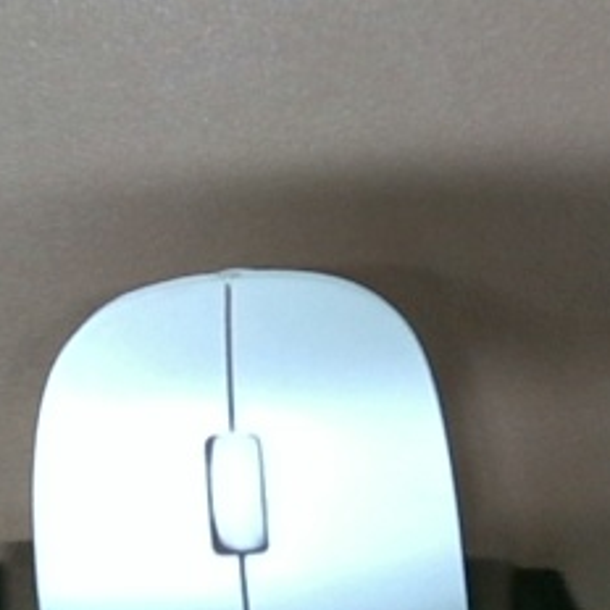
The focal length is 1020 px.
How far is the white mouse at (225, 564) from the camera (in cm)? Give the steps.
Real span: about 5.6 cm
Endpoints: (38, 578), (458, 547)
Span in pixels = sqrt((458 - 38)^2 + (578 - 547)^2) = 421 px
Distance = focal length * real span / span in pixels = 1020 * 5.6 / 421 = 13.6 cm
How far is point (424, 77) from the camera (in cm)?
14.5
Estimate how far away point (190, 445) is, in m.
0.136
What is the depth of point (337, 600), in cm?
13.5
